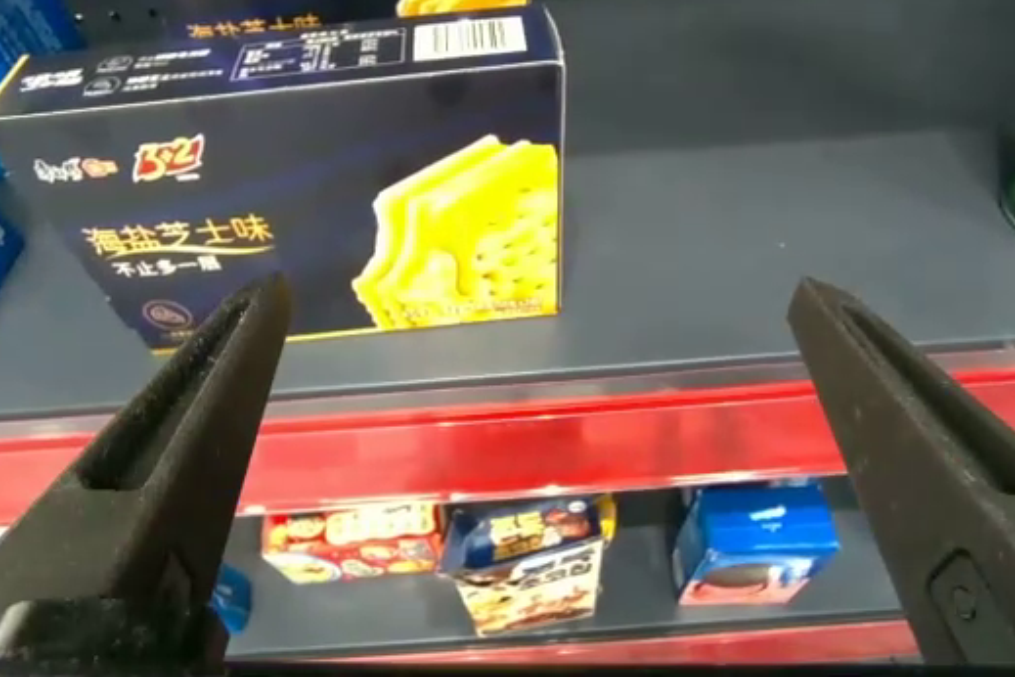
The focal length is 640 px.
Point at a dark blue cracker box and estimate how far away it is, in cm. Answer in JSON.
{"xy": [298, 188], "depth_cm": 18.9}
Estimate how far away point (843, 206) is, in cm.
27.2
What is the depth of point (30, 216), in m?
0.297
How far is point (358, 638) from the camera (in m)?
0.548
